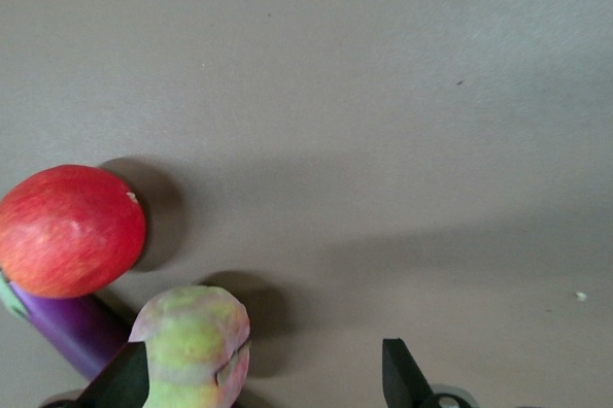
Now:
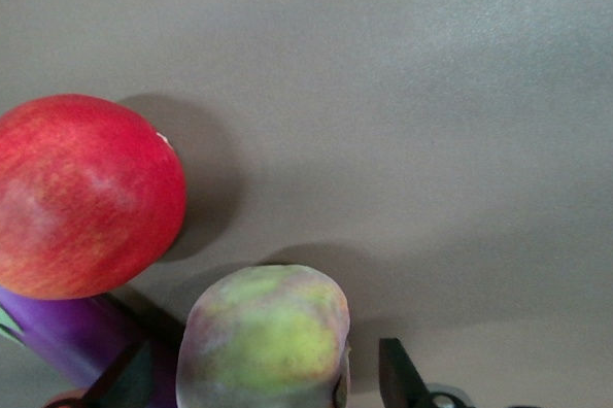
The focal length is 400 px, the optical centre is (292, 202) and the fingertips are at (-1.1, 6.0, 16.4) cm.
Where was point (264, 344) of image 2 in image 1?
[174, 339]
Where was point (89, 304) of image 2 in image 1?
[76, 301]
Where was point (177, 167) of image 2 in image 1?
[139, 217]
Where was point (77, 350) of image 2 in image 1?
[65, 331]
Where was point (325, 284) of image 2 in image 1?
[226, 303]
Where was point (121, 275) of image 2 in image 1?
[95, 285]
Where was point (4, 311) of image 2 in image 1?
[19, 301]
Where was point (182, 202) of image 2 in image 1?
[141, 239]
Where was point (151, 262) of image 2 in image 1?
[117, 277]
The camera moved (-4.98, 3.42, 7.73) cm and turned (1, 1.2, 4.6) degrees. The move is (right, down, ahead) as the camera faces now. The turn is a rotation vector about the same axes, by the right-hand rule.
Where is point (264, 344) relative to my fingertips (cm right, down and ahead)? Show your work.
Match in image 1: (174, 339)
Lens distortion: small
Without the rotation = (174, 339) rotated by (-1, -1.2, -4.6) degrees = (176, 357)
Shift in x = 176 − 264 = -88 px
Pixels from centre = 176 − 292 = -116 px
Depth = (focal length × move right − pixels from centre × move ahead) / shift = (400 × (-4.98) − (-116) × 7.73) / (-88) = (-1992 − (-896.68)) / (-88) = -1095.32 / (-88) = 12.4 cm
Right of the camera = (x − centre x) × depth / focal length = (264 − 292) × 12.4 / 400 = -0.9 cm
Down from the camera = (y − centre y) × depth / focal length = (344 − 202) × 12.4 / 400 = 4.4 cm
From the fingertips = (right, down, depth) − fingertips = (-0.9, 4.4, 12.4) − (-1.1, 6.0, 16.4) = (0.2, -1.6, -4.0) cm
Between the fingers? no
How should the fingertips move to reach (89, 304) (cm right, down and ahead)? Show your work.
Match in image 1: (76, 301)
Lens distortion: small
Without the rotation = (76, 301) rotated by (-1, -1.2, -4.6) degrees = (73, 327)
Shift in y = 327 − 304 = 23 px
Pixels from centre = 327 − 202 = 125 px
Depth = (focal length × move down − pixels from centre × move ahead) / shift = (400 × 3.42 − 125 × 7.73) / 23 = (1368 − 966.25) / 23 = 401.75 / 23 = 17.5 cm
Right of the camera = (x − centre x) × depth / focal length = (89 − 292) × 17.5 / 400 = -8.9 cm
Down from the camera = (y − centre y) × depth / focal length = (304 − 202) × 17.5 / 400 = 4.5 cm
From the fingertips = (right, down, depth) − fingertips = (-8.9, 4.5, 17.5) − (-1.1, 6.0, 16.4) = (-7.8, -1.5, 1.1) cm
Between the fingers? no
